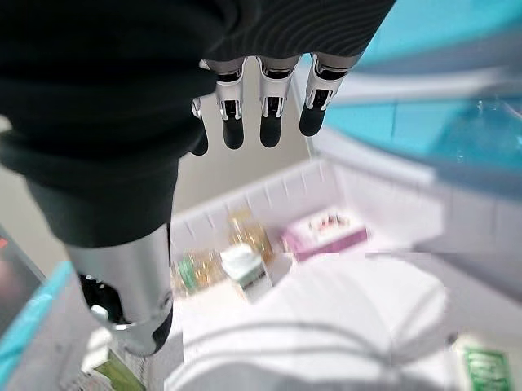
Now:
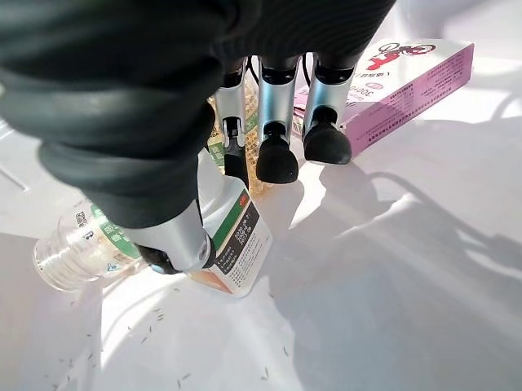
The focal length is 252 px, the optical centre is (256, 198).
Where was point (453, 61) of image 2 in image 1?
[354, 235]
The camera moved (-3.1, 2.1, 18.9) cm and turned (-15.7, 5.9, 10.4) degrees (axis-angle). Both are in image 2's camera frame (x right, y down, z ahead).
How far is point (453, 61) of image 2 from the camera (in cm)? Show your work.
Match in image 1: (354, 235)
Lens distortion: small
Without the rotation = (354, 235) rotated by (15.7, -5.9, -10.4) degrees = (324, 150)
Shift in x = 324 - 453 = -129 px
Pixels from centre = 324 - 256 = 68 px
Depth = (focal length * move right - pixels from centre * move ahead) / shift = (252 * (-3.1) - 68 * 18.9) / (-129) = (-781.2 - 1285.2) / (-129) = -2066.4 / (-129) = 16.0 cm
